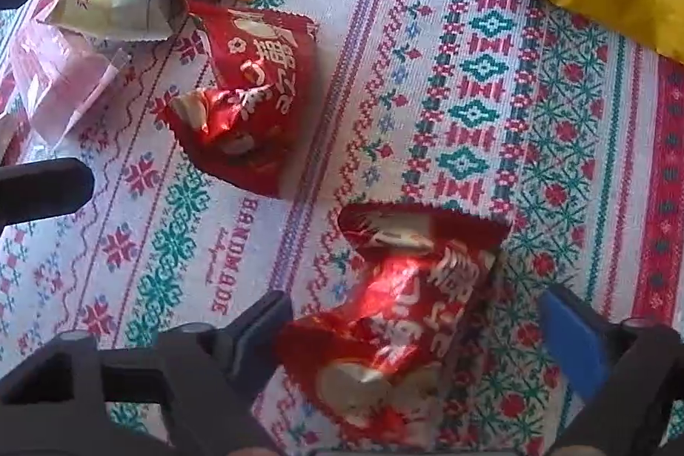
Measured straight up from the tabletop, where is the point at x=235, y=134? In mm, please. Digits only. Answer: 25
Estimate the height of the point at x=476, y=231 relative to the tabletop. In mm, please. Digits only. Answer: 33
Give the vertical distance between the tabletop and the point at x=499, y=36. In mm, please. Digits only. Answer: 0
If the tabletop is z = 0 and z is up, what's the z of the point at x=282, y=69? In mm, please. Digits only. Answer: 24
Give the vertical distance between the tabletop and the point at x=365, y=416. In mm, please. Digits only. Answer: 38
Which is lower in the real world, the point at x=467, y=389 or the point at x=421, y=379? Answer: point at x=467, y=389
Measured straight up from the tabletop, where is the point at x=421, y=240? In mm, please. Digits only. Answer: 39
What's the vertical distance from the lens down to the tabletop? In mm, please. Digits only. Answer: 168
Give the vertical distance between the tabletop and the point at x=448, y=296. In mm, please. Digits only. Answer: 37
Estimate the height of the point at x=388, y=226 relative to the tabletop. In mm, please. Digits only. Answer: 39
